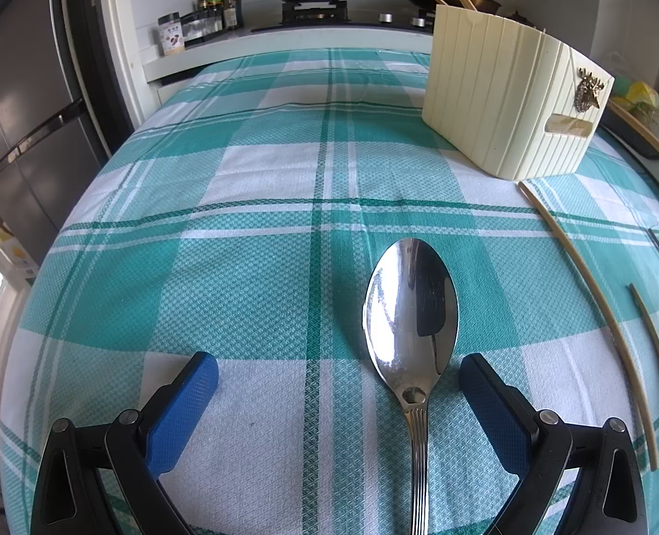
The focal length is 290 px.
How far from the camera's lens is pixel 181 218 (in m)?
0.166

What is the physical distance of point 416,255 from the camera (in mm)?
116

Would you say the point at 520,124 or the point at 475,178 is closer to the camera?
the point at 520,124

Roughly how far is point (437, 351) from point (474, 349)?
0.022 metres

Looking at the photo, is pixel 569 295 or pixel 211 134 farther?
pixel 211 134

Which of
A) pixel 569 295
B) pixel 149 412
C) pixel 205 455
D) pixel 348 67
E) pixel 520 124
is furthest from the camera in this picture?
pixel 348 67

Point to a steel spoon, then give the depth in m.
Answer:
(411, 311), 0.111 m

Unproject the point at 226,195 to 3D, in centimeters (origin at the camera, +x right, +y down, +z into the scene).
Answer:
(-6.9, -4.8, 17.8)

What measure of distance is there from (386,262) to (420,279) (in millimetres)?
16

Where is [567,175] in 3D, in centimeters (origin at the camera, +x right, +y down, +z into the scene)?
(24.6, -9.9, 20.8)

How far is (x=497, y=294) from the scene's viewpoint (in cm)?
12.8

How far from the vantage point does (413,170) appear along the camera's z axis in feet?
0.626

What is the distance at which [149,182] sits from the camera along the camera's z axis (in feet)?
0.646

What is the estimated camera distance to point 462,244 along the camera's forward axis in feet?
0.485

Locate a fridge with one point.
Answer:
[21, 123]

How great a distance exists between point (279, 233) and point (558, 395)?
0.551 feet

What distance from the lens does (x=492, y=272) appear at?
0.136m

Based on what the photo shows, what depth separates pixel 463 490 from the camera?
74mm

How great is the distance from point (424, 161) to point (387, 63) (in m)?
0.352
